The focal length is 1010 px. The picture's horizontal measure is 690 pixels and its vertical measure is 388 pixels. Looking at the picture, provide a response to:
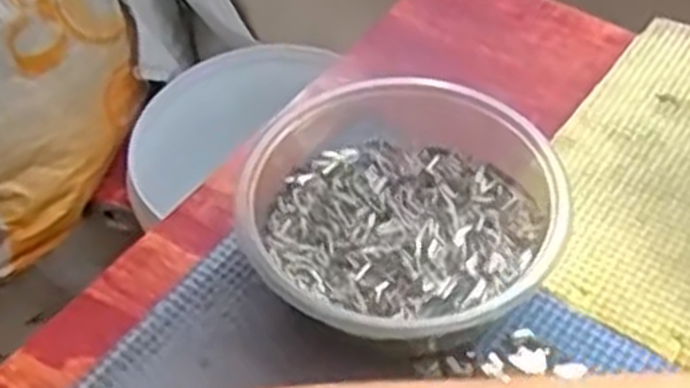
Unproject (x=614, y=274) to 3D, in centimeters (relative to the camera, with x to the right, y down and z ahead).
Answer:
(10.1, 3.0, 38.7)

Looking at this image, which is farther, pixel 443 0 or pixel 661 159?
pixel 443 0

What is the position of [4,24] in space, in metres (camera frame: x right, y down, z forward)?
(-0.307, -0.153, 0.896)

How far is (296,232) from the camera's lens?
0.371 meters

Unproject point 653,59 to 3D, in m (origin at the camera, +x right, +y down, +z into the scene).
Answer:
(0.140, -0.061, 0.467)

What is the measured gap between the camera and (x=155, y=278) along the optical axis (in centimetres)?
41.2

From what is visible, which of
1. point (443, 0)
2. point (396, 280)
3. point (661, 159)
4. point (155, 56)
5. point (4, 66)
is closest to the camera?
point (396, 280)

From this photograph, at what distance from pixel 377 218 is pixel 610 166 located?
112 mm

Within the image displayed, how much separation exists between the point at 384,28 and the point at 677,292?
202 millimetres

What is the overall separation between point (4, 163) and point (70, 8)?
0.161 meters

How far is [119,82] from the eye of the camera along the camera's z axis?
1.033 meters

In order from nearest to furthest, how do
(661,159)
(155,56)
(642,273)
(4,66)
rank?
(642,273)
(661,159)
(4,66)
(155,56)

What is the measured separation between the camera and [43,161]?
97.2cm

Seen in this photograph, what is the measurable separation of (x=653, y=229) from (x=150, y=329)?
0.650 ft

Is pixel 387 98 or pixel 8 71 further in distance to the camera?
pixel 8 71

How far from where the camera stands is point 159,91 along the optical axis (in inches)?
41.16

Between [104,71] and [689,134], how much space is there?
0.701 metres

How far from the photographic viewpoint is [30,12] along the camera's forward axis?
35.78 inches

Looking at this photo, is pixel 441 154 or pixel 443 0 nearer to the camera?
pixel 441 154

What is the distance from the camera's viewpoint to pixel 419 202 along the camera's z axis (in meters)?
0.379

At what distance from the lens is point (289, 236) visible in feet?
1.210

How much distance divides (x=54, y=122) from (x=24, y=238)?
12.2 centimetres

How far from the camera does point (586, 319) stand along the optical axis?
0.379m
